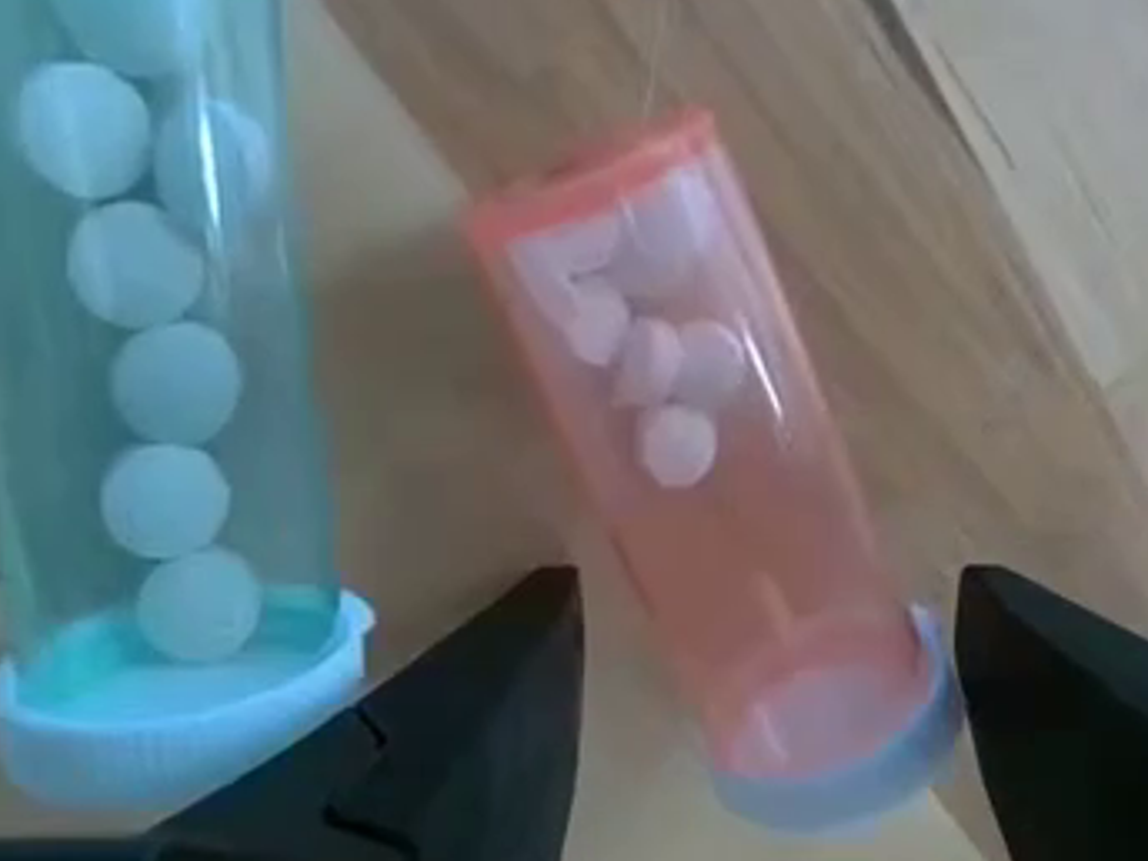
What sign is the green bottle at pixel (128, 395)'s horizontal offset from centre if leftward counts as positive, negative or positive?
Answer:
positive
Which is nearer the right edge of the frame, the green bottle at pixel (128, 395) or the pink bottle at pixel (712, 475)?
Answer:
the pink bottle
